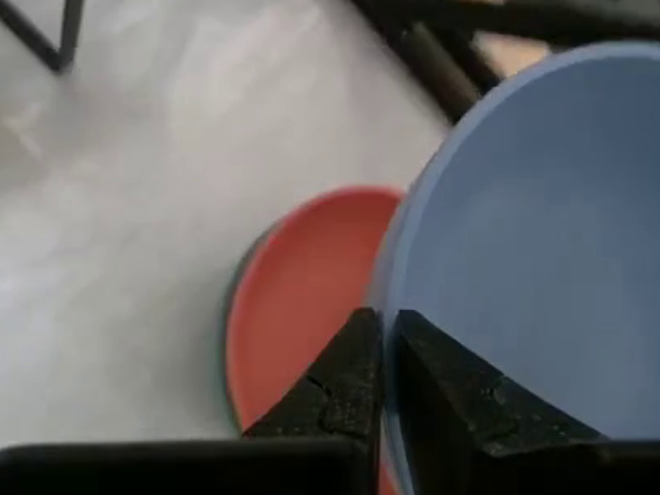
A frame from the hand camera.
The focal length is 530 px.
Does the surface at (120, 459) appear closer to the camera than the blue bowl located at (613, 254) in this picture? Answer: Yes.
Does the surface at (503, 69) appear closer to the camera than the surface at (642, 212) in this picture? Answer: No.
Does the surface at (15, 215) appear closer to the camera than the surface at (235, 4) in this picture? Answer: Yes.
